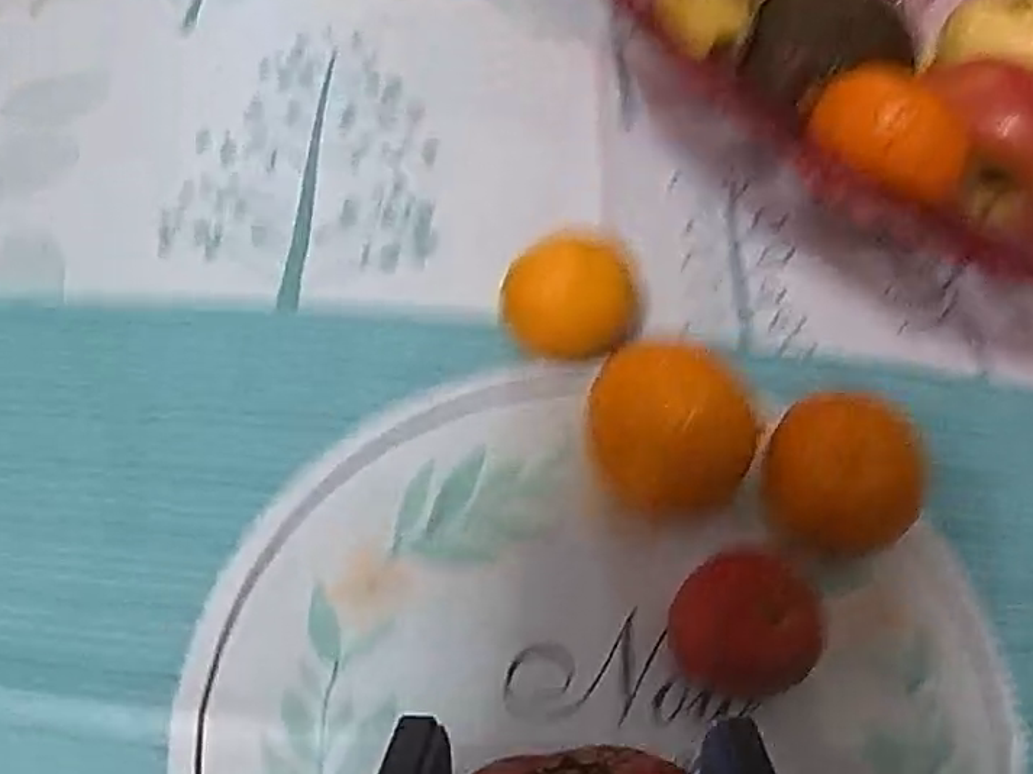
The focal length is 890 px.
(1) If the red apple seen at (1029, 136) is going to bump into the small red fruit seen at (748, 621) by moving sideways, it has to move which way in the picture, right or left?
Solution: left
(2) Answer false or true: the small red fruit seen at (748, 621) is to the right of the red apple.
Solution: false
